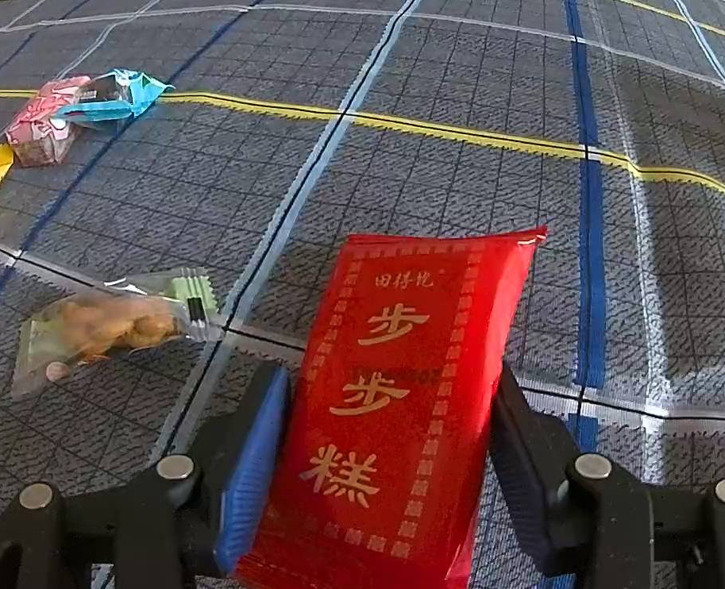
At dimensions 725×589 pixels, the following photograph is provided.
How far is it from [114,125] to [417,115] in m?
0.146

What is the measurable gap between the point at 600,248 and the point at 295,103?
143 millimetres

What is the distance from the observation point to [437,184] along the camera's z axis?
0.171 meters

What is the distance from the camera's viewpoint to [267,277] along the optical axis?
0.152 metres

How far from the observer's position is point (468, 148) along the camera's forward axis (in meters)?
0.182

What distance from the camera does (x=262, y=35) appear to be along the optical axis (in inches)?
9.75

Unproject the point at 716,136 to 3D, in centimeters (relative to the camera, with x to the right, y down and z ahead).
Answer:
(17.5, -7.4, 18.5)

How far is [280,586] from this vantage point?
93 millimetres

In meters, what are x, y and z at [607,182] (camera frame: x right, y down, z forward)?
(0.094, -0.042, 0.167)

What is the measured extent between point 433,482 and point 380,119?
0.498ft

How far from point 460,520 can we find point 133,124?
0.214 m

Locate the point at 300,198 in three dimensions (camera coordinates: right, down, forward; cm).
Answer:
(-2.2, -3.4, 17.0)

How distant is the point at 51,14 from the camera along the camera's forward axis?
331mm

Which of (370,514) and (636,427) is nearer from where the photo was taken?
(370,514)

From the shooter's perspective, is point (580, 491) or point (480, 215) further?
point (480, 215)

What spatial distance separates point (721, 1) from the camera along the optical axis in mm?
306

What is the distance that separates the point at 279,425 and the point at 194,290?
0.194ft

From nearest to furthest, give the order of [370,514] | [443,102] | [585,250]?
[370,514] → [585,250] → [443,102]

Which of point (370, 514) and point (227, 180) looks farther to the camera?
point (227, 180)

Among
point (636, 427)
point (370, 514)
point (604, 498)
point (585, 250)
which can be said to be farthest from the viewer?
point (585, 250)

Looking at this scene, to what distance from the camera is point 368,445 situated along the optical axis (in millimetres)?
100

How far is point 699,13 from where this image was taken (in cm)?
28.0
